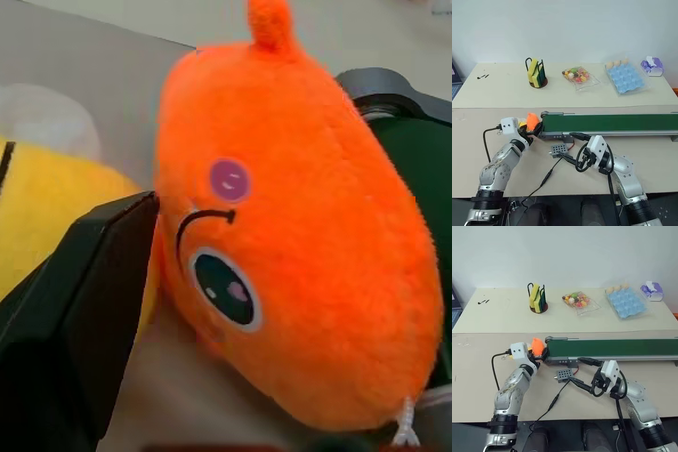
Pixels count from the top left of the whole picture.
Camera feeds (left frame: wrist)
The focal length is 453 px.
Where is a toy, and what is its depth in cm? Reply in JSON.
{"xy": [291, 258], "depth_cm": 8.9}
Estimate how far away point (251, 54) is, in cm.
10.3
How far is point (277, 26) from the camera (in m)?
0.100
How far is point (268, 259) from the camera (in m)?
0.092
